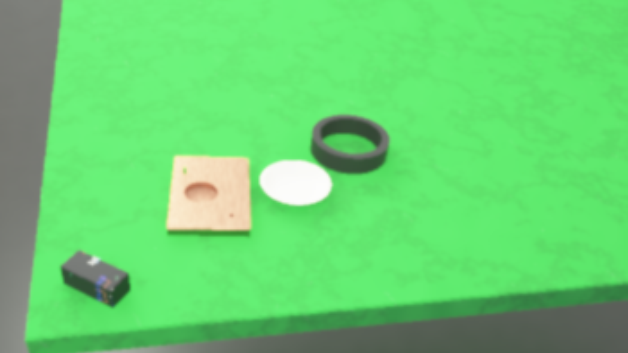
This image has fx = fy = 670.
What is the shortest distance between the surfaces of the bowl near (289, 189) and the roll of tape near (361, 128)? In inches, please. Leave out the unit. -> 0.9
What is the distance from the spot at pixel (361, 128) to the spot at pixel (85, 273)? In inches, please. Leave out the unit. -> 16.0
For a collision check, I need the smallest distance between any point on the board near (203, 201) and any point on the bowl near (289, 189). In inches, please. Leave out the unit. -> 0.5
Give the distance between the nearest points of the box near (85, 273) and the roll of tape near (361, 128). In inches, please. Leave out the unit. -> 11.5
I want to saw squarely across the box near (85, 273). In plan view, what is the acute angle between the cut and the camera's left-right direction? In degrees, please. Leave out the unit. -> 68
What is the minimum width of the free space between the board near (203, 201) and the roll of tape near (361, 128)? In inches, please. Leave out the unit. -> 3.2
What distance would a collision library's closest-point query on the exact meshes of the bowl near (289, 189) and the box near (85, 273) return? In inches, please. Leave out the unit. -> 7.5
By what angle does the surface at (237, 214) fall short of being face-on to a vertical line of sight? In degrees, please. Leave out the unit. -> 0
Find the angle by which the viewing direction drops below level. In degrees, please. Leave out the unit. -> 37
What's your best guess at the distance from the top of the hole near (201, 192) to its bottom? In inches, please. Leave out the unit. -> 0.3
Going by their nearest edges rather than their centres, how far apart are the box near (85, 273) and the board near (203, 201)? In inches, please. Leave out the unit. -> 3.3
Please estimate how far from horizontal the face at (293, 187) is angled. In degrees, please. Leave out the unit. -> 0
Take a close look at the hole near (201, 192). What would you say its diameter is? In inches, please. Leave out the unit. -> 1.5
